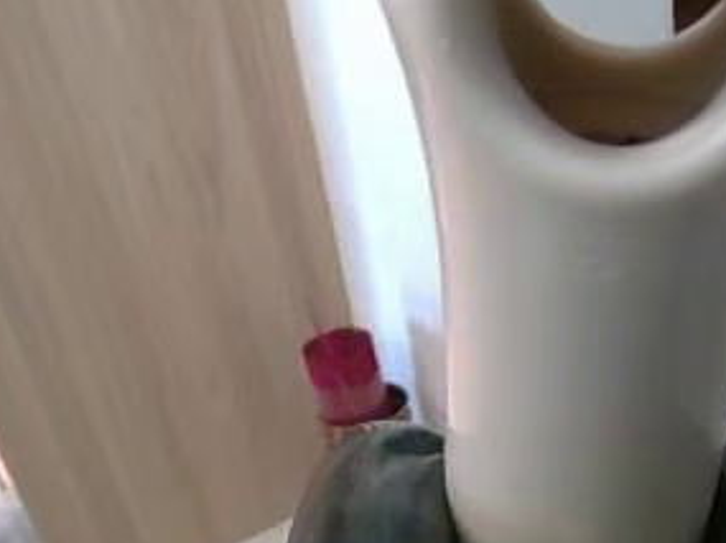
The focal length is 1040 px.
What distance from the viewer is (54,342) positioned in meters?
1.13

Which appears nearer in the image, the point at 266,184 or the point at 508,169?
the point at 508,169

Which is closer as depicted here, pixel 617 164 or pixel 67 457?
pixel 617 164

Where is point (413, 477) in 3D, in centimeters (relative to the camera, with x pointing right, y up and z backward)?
(0.4, -1.6, -7.8)

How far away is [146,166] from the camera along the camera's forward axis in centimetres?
112.1

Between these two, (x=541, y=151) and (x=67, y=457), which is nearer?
(x=541, y=151)

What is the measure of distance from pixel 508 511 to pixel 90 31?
1051 mm

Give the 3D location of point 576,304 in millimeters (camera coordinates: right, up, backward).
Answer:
(13, -2, -62)

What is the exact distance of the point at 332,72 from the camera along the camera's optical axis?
1106 millimetres

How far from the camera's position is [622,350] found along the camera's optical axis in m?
0.06

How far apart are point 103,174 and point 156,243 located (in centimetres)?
9.2

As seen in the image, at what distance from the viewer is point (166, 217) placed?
3.766 feet

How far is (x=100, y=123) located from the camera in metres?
1.09

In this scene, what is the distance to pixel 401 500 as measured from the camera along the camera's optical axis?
7.4cm

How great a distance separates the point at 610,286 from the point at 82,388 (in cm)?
114.6

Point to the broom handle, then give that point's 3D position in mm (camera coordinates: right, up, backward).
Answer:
(594,381), at (15, -7, -64)

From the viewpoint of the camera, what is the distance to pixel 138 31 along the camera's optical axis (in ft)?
3.55
